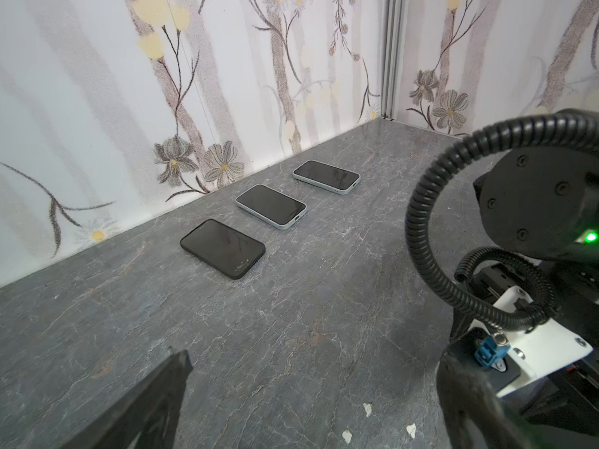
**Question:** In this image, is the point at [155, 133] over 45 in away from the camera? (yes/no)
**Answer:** No

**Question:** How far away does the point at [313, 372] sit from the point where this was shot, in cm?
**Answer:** Roughly 27.6 cm

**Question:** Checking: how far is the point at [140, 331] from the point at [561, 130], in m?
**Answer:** Roughly 0.434 m

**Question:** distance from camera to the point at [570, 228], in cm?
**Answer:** Roughly 11.2 cm

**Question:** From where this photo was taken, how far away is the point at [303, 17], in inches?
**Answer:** Roughly 23.4 in

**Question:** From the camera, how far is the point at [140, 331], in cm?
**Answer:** Roughly 34.4 cm

